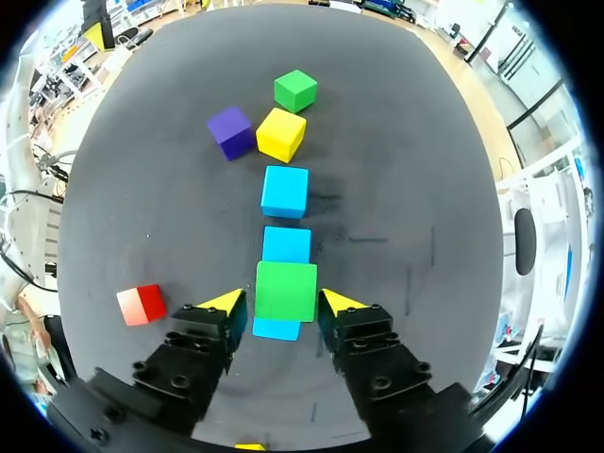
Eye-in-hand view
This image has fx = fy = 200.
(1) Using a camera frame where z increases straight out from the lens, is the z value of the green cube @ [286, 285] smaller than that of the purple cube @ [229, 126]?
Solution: Yes.
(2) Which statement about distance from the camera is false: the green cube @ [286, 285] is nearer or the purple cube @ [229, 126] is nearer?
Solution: The purple cube is nearer.
